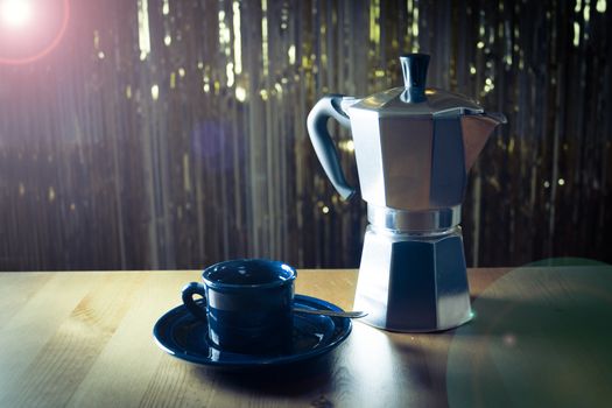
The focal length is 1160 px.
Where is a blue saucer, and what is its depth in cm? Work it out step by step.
Location: (206, 353)
Edges: (157, 342), (349, 332)
Span in pixels = √((349 - 157)² + (342 - 332)²) = 192 px
Real span ≈ 12.3 cm
Distance from the camera = focal length × real span / span in pixels = 1160 × 12.3 / 192 = 74.3 cm
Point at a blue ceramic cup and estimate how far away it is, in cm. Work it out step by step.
Location: (246, 304)
Edges: (184, 287), (293, 319)
Span in pixels = √((293 - 184)² + (319 - 287)²) = 114 px
Real span ≈ 7.0 cm
Distance from the camera = focal length × real span / span in pixels = 1160 × 7.0 / 114 = 71.2 cm
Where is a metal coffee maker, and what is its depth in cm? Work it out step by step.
Location: (408, 196)
Edges: (401, 58), (417, 331)
Span in pixels = √((417 - 401)² + (331 - 58)²) = 273 px
Real span ≈ 18.1 cm
Distance from the camera = focal length × real span / span in pixels = 1160 × 18.1 / 273 = 76.9 cm
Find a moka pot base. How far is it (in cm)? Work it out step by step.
Location: (413, 272)
Edges: (407, 211), (419, 331)
Span in pixels = √((419 - 407)² + (331 - 211)²) = 121 px
Real span ≈ 8.0 cm
Distance from the camera = focal length × real span / span in pixels = 1160 × 8.0 / 121 = 76.7 cm
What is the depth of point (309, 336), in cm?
74.9
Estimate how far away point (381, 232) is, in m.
0.781
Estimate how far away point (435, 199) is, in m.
0.762
